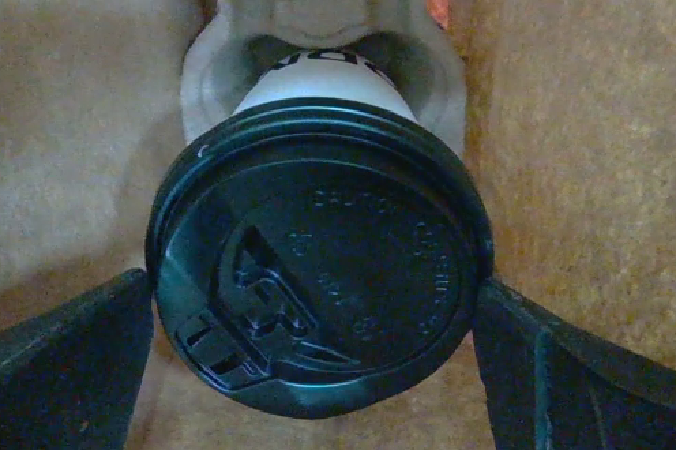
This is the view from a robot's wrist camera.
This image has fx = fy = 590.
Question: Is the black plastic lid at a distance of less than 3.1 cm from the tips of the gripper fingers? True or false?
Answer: true

